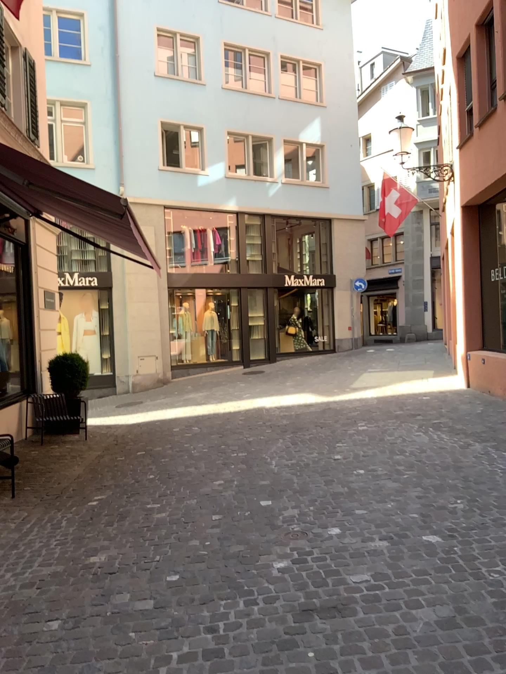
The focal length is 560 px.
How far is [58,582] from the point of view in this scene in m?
3.22

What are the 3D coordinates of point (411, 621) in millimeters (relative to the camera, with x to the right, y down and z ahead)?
(682, 1244, 2447)

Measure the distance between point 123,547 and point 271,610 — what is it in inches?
54.5

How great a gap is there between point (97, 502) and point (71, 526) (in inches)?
21.4

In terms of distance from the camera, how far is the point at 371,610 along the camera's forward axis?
2564mm

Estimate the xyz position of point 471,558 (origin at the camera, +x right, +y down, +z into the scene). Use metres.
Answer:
(1.17, 1.21, 3.04)

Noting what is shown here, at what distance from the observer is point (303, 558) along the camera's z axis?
10.5 ft

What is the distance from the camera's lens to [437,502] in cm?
394

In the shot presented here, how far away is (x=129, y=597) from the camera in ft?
9.59

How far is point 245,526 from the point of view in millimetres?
3828

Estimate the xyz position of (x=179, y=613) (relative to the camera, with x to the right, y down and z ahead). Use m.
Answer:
(-0.36, 1.34, 2.70)

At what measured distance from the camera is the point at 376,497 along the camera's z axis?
4164 millimetres

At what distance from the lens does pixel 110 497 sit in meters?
4.85

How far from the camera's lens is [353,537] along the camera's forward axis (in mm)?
3455
